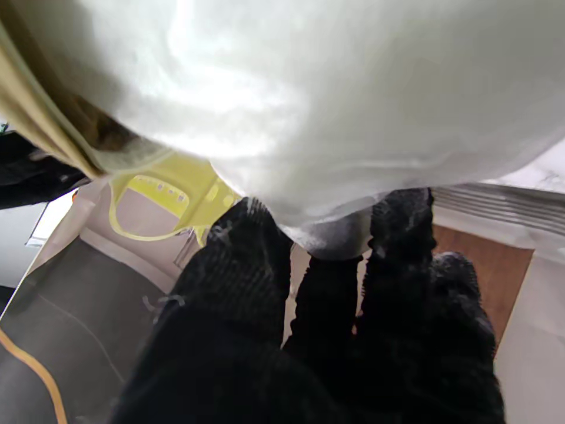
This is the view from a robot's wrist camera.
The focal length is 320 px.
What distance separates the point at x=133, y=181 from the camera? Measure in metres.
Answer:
Roughly 0.319 metres from the viewpoint.
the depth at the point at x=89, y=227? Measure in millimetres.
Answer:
I'd estimate 860 millimetres.
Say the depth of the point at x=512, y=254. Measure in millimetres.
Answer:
Estimated at 358 millimetres.
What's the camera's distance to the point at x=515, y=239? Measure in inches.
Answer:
It's roughly 14.3 inches from the lens.
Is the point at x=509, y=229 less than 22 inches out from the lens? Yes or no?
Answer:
Yes.
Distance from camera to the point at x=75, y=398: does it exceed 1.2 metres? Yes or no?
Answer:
No.
